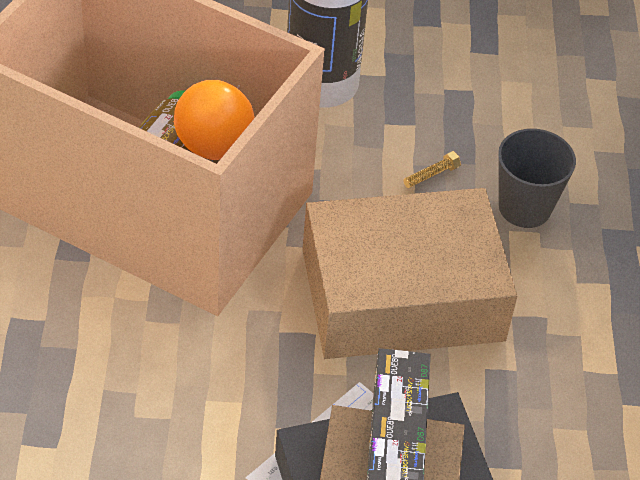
**From this vantage point, how far off is the box at (407,272)? Roughly is fine.**
5ft

**What's the range from the camera to the cup at (535,166)? Roughly is fine.**
6ft

**How far off is the bolt at (434,169) from whoever took this picture? Roughly is fine.**
6ft

**What's the depth to the point at (359,230)? Roughly is fine.**
5ft

**Please report the distance between the lens and the point at (26,155). Roughly is fine.**
5ft

**Depth reading at the point at (339,215)? Roughly is fine.**
5ft

